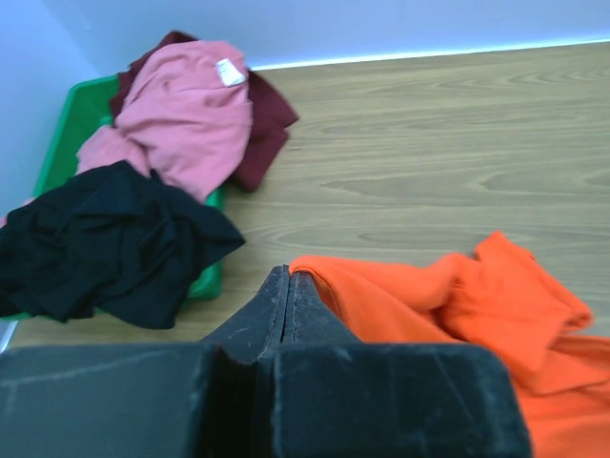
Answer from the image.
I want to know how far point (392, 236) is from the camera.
around 0.421 metres
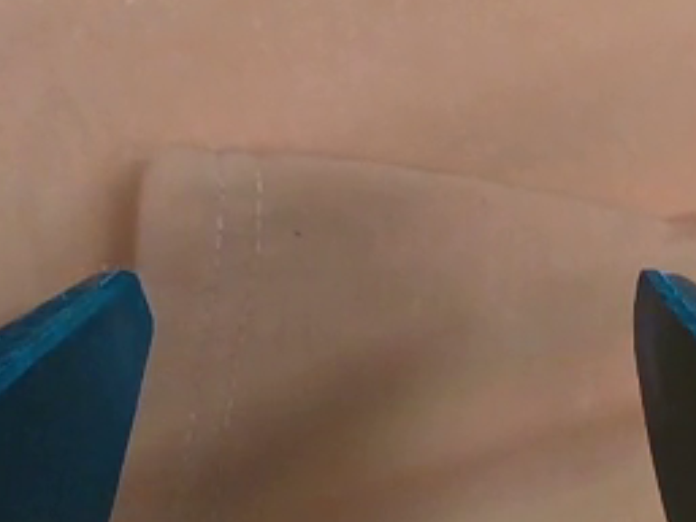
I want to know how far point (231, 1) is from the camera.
around 0.195 metres
